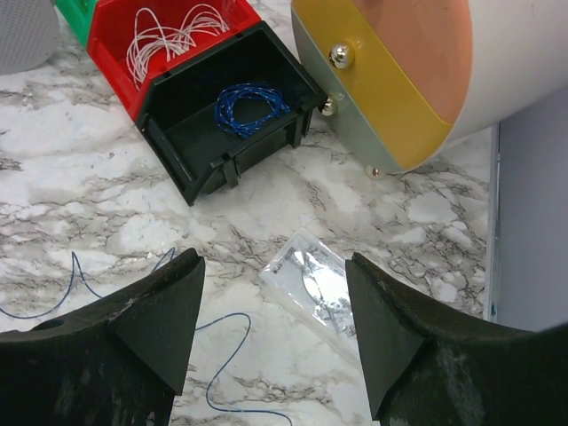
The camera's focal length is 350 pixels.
The blue coil located at [247, 90], left or right of the fingertips, and how much? Report lengths in metres.
left: 0.04 meters
The grey perforated spool, left or right of the fingertips, and how much? Report lengths in metres.
left: 0.28 meters
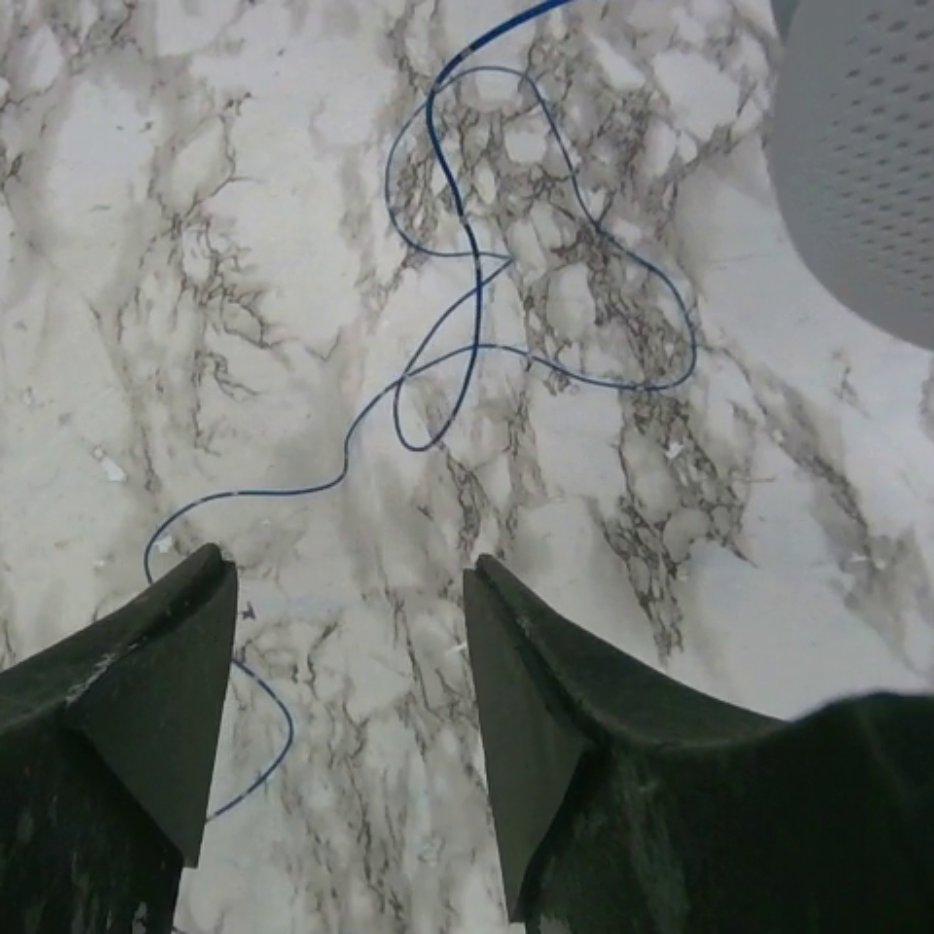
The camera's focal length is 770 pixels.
The white perforated spool, left or right of the fingertips, and how much? Report lengths in metres.
right: 0.10 meters
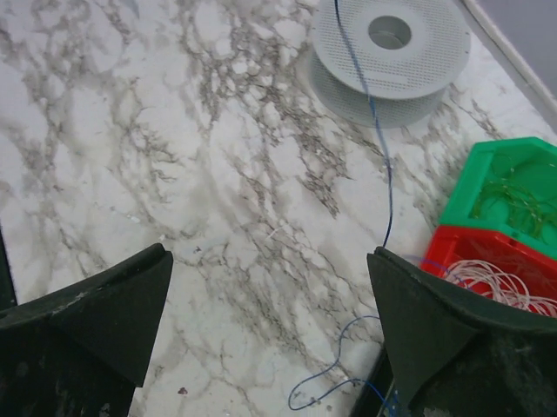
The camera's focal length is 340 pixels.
The spool, left or right of the fingertips, and how much? Report lengths in metres.
right: 0.17 meters
